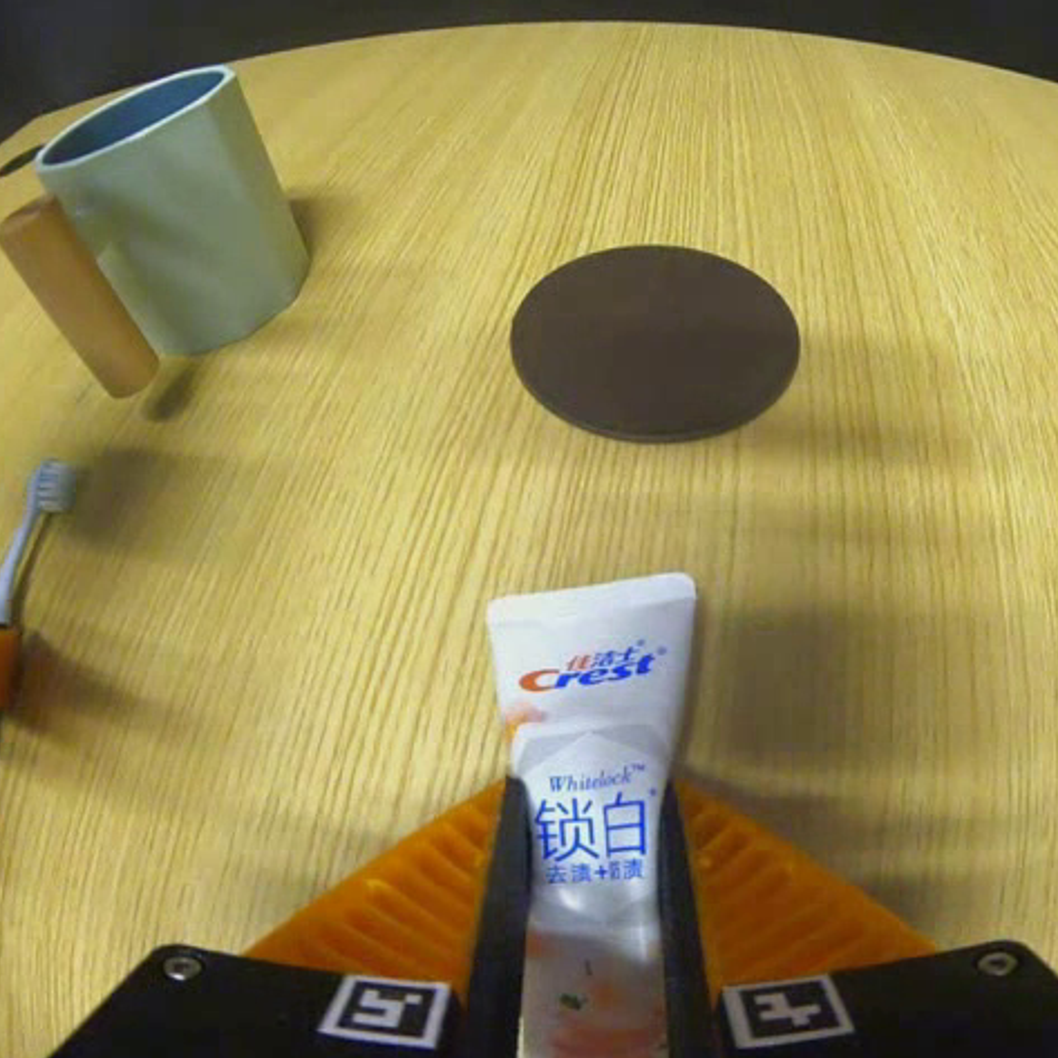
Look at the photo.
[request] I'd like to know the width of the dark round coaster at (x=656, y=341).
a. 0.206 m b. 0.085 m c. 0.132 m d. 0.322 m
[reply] b. 0.085 m
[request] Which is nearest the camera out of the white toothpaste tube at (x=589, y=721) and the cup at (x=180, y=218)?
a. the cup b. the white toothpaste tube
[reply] b. the white toothpaste tube
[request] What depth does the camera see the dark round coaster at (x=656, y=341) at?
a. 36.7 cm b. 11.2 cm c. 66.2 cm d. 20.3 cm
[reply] d. 20.3 cm
